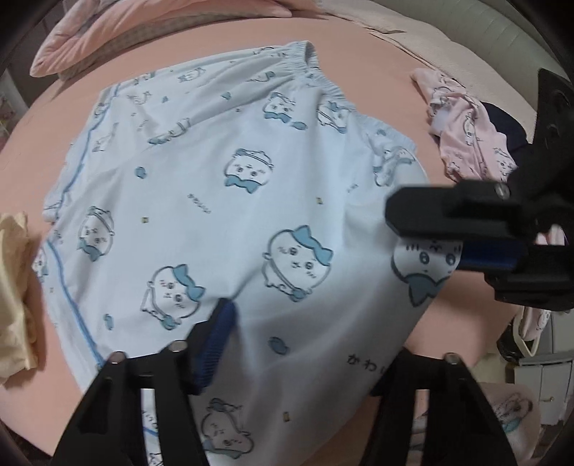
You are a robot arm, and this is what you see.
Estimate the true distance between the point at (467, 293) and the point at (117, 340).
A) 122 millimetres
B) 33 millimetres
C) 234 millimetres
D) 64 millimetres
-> C
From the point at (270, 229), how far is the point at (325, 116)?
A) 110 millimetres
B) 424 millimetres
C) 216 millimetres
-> A
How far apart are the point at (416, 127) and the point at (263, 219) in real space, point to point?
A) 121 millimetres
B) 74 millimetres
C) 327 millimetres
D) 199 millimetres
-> D
